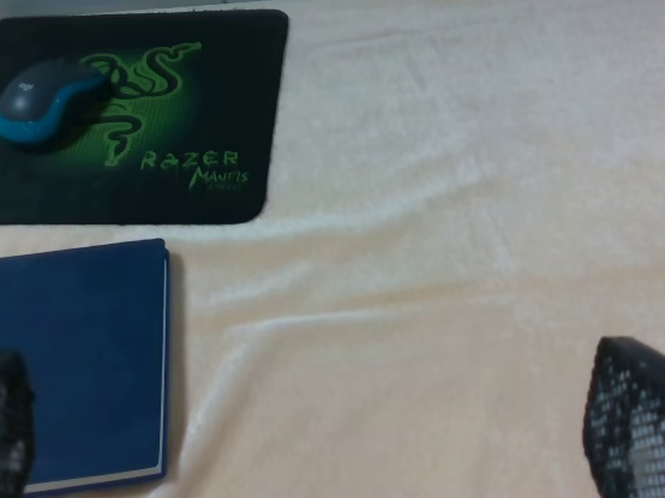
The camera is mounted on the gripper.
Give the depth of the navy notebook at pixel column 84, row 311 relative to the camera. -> Looks like 43.2 centimetres.
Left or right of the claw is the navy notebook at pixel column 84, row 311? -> That's left.
